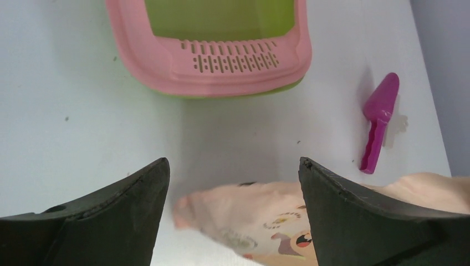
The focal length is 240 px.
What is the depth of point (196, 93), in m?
0.285
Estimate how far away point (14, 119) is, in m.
0.282
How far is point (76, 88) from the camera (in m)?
0.315
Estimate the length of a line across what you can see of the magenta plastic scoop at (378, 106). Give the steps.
Actual size ≈ 22.7 cm
Endpoints: (359, 169), (389, 73)
Size in the image = √((389 - 359)² + (169 - 73)²) = 101 px
